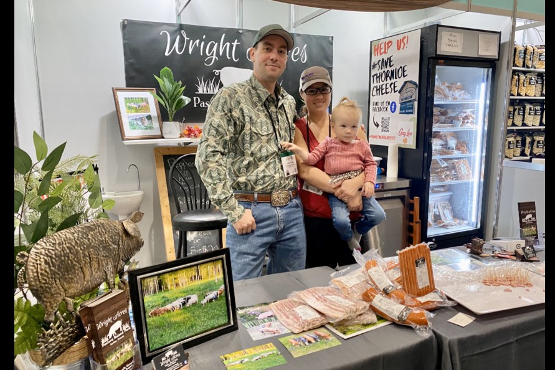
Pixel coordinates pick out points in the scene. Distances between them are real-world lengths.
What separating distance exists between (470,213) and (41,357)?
436cm

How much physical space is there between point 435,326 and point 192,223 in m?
2.11

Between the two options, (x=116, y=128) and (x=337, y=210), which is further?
(x=116, y=128)

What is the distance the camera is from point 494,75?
12.6ft

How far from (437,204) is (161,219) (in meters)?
3.13

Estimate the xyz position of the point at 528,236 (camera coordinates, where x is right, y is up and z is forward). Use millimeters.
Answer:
(1273, -260, 1913)

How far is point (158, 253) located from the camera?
13.0 ft

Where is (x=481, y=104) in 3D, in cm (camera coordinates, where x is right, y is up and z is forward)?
(215, 85, 397)

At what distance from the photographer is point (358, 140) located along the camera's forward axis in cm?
214

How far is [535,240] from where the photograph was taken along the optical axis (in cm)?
192

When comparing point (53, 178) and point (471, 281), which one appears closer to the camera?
point (53, 178)

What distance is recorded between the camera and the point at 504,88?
378 centimetres

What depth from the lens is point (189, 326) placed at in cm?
116

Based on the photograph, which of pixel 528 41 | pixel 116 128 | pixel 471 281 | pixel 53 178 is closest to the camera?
pixel 53 178

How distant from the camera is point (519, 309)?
1.38 metres

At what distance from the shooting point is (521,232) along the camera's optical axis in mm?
1931

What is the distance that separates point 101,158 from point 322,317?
308 centimetres

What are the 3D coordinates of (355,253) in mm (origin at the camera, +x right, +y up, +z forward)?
(324, -284, 1575)

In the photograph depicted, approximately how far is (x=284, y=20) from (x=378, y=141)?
68.2 inches

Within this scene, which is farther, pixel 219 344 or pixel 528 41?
pixel 528 41

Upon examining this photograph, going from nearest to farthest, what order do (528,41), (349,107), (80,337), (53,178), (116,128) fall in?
1. (80,337)
2. (53,178)
3. (349,107)
4. (116,128)
5. (528,41)

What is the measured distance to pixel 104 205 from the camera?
3.79ft

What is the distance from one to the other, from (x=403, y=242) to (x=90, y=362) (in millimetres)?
3592
